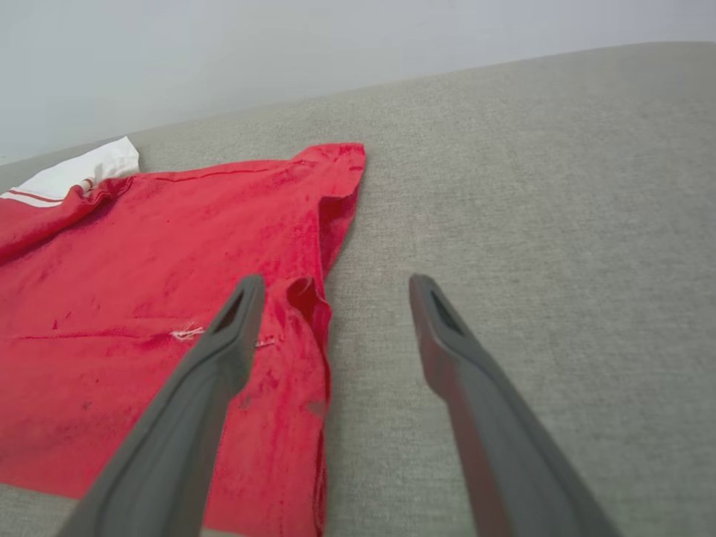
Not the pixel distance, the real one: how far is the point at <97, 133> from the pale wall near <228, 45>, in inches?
12.2 in

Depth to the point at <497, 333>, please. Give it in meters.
0.165 m

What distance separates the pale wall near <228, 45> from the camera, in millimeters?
488 mm

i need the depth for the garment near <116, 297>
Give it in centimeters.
21.0 cm

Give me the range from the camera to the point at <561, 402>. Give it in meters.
0.146 m

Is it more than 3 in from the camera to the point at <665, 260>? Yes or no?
yes

